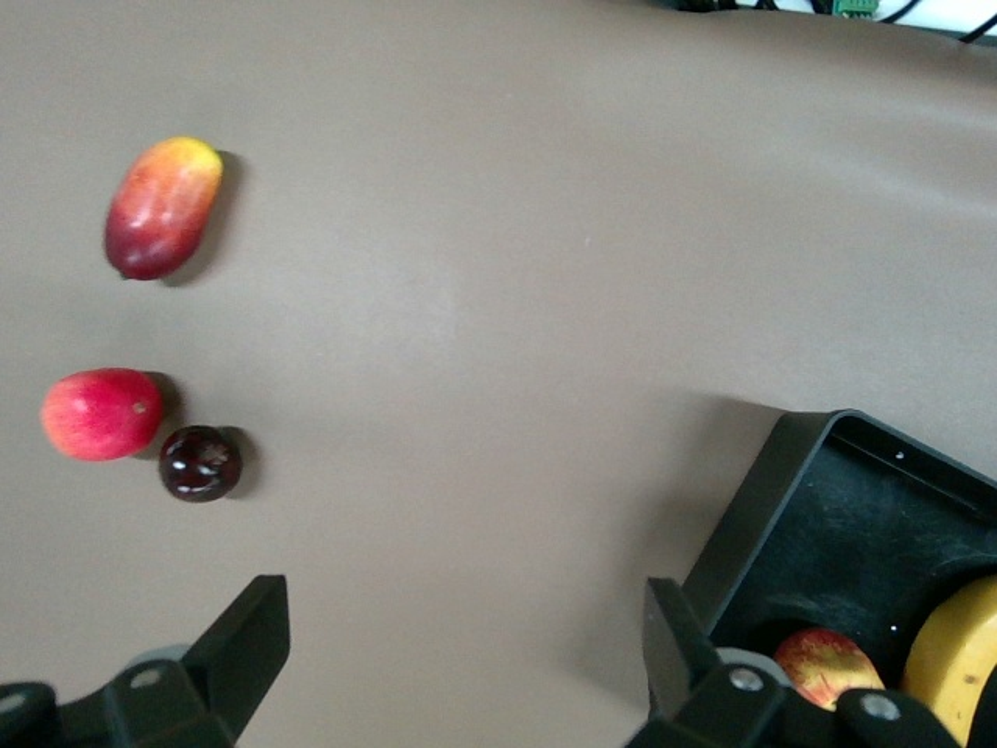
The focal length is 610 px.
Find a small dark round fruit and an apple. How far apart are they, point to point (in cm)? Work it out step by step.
Small dark round fruit: pixel (198, 455), depth ≈ 45.7 cm
Apple: pixel (102, 413), depth ≈ 44.9 cm
Gap in the image plane ≈ 7.6 cm
Depth gap = 45.7 − 44.9 = 0.8 cm
Straight-line distance = √(gap in the image plane² + depth gap²) = √(7.6² + 0.8²) = 7.6 cm
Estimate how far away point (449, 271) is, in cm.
47.7
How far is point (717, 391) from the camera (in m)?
0.458
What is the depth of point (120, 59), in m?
0.502
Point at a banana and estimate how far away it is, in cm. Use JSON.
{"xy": [951, 666], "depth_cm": 39.9}
